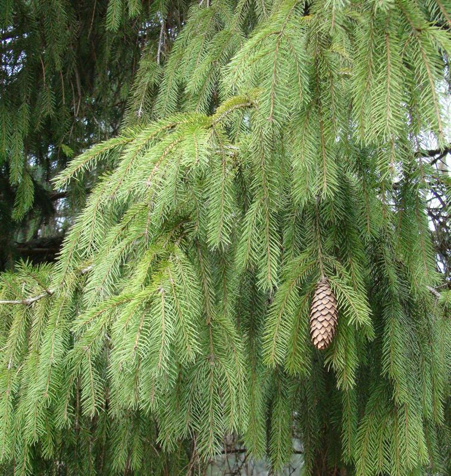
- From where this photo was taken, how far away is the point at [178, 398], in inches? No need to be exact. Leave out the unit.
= 56
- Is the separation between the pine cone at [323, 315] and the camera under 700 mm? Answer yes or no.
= No
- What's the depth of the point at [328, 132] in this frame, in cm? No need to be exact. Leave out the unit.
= 133
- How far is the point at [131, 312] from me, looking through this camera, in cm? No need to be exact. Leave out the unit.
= 129
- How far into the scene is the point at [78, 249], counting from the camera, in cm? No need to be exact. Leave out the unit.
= 156
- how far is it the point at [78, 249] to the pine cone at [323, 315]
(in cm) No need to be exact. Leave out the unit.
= 52
